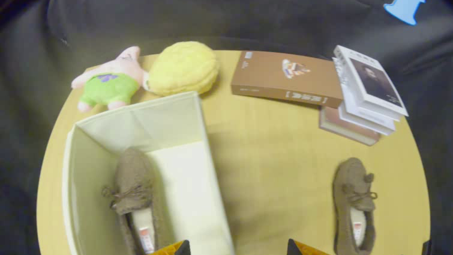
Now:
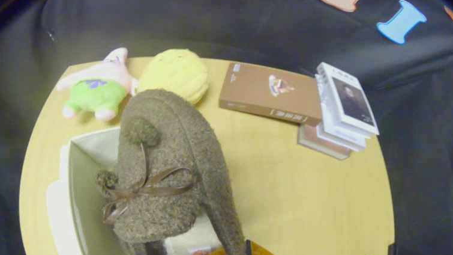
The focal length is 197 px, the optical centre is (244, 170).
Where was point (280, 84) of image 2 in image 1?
[295, 67]
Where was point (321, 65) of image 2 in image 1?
[338, 48]
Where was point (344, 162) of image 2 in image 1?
[373, 148]
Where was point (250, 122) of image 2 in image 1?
[266, 107]
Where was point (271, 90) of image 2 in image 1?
[285, 73]
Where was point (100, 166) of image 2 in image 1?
[107, 155]
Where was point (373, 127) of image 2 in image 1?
[401, 107]
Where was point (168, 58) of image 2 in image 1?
[176, 49]
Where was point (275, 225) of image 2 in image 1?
[295, 217]
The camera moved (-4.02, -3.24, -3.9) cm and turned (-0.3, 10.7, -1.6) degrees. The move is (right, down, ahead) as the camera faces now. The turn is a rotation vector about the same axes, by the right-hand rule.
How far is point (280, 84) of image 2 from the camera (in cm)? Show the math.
Same point in image 1: (295, 67)
Lens distortion: too large to triangulate
Depth by eye ~ 48.1 cm
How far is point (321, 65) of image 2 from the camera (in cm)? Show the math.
Same point in image 1: (338, 48)
Lens distortion: too large to triangulate
Depth by eye ~ 53.1 cm
